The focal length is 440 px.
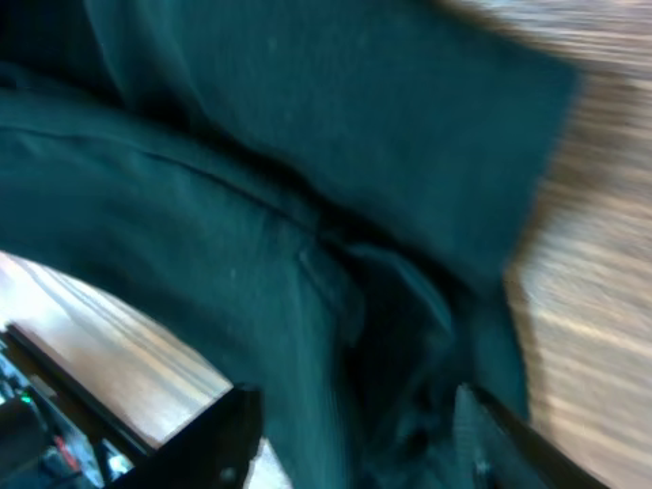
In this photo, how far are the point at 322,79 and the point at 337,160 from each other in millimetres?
23

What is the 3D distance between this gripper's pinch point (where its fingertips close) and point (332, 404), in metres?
0.059

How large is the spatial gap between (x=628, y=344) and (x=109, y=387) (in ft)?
1.266

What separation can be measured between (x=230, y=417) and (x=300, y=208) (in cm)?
8.1

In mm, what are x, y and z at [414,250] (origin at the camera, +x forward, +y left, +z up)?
(127, -26, -2)

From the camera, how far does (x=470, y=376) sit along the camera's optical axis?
13.2cm

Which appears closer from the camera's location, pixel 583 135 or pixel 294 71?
pixel 583 135

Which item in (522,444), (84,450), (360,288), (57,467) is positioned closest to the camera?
(522,444)

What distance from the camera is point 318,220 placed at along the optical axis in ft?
0.471

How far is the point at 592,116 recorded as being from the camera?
0.304 feet

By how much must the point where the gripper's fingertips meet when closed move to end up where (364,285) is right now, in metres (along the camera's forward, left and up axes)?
(0.046, -0.005, 0.021)

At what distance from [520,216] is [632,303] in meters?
0.033

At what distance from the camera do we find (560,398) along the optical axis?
120 mm

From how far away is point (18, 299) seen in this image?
46.5 cm

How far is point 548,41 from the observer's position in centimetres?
9.3

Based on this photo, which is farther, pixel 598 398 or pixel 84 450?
pixel 84 450

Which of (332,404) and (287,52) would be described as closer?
(287,52)

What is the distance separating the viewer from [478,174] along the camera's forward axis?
10.8 cm

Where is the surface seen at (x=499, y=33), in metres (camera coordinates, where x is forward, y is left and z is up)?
(0.098, -0.040, 0.049)

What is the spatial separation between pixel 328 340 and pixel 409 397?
0.033m

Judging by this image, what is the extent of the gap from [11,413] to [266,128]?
1.363 ft

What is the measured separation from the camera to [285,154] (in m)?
0.142

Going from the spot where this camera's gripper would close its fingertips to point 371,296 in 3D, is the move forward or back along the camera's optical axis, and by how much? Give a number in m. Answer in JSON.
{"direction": "forward", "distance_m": 0.046}

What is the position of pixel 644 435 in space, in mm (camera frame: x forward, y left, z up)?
(108, -83, -50)

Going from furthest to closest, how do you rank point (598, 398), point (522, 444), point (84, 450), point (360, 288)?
point (84, 450)
point (360, 288)
point (598, 398)
point (522, 444)

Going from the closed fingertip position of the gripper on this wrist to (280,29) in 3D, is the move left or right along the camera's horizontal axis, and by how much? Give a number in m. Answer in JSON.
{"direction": "left", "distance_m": 0.020}

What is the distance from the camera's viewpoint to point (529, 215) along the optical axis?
108mm
